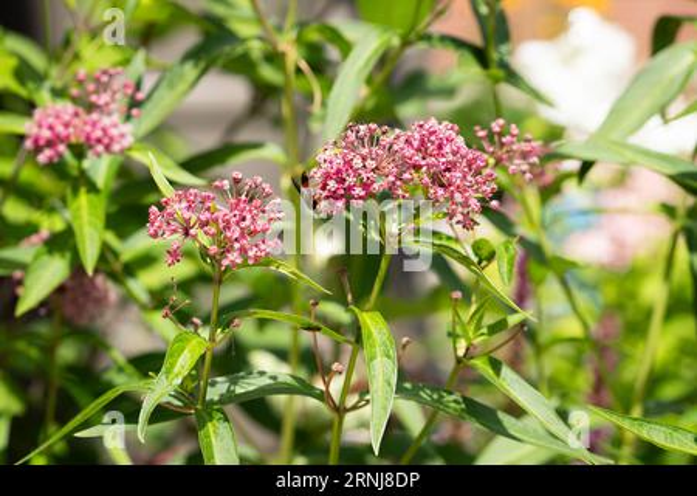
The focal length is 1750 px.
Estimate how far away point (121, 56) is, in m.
1.153
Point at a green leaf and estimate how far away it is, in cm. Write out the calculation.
Position in the image: (490, 419)
Edges: (398, 385), (611, 462)
Size in the image = √((611 - 398)² + (462 - 385)²) = 226 px
True size ≈ 11.8 cm
Distance = focal length × true size / size in the image = 1750 × 11.8 / 226 = 91.4 cm
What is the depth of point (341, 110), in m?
0.982
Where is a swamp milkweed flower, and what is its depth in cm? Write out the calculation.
Position in the image: (405, 169)
Edges: (310, 171), (494, 174)
Size in the image = √((494 - 310)² + (174 - 171)²) = 184 px
True size ≈ 8.8 cm
Distance = focal length × true size / size in the image = 1750 × 8.8 / 184 = 83.7 cm
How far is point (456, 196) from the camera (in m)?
0.838
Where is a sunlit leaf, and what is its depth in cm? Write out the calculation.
Position in the image: (378, 369)
Edges: (374, 312), (378, 451)
Size in the image = √((378 - 374)² + (451 - 312)²) = 139 px
True size ≈ 6.7 cm
Distance = focal length × true size / size in the image = 1750 × 6.7 / 139 = 84.4 cm
